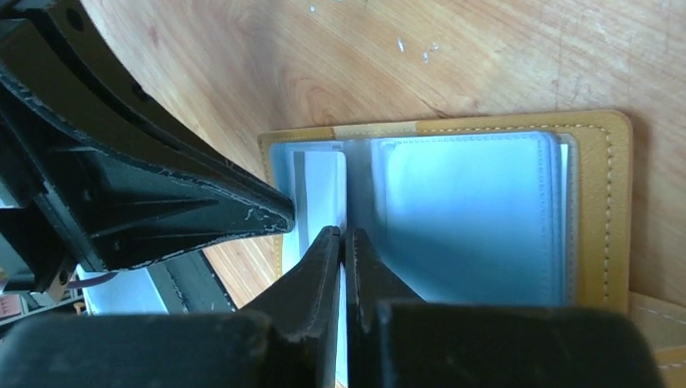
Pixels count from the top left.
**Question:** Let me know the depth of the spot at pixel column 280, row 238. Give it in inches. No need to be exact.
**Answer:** 9

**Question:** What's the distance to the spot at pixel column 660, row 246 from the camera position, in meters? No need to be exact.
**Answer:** 0.10

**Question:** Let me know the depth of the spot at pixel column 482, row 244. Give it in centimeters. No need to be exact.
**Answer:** 12

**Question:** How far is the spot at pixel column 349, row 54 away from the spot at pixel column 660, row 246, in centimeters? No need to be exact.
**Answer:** 11

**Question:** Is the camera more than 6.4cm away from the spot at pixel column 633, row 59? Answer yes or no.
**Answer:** yes

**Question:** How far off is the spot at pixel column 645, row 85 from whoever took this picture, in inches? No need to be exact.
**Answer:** 4

